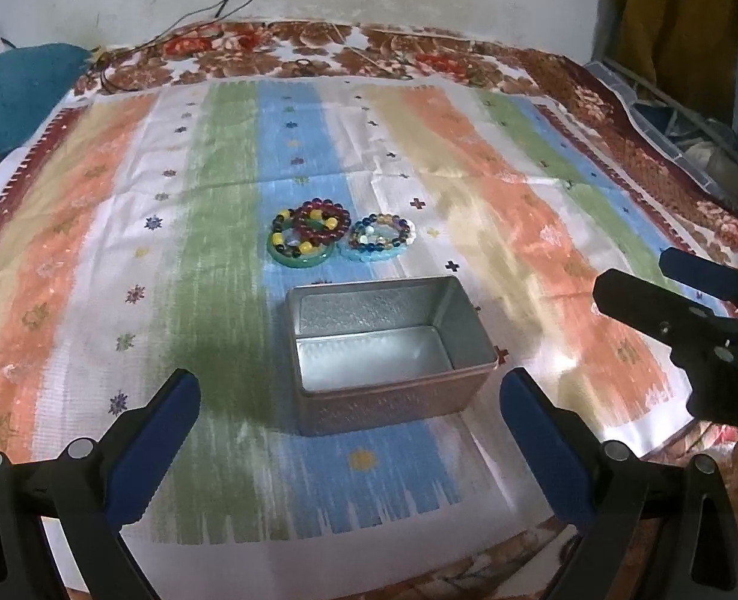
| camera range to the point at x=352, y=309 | 29.7 centimeters |
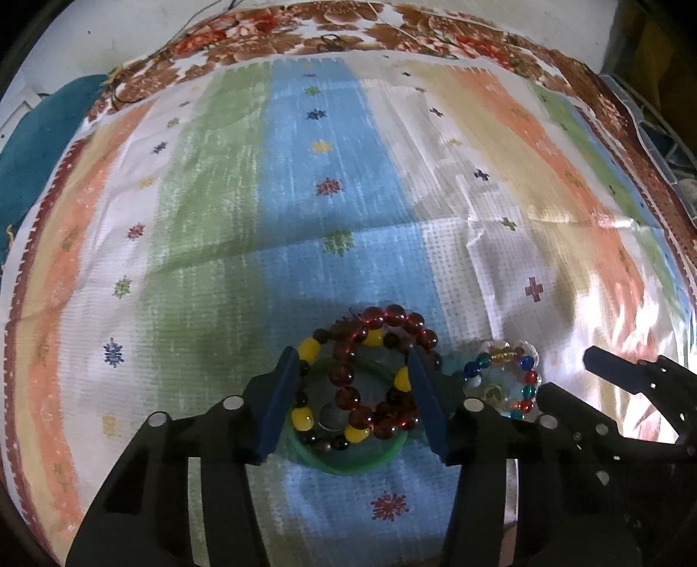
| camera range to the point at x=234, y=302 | 16.4 centimeters |
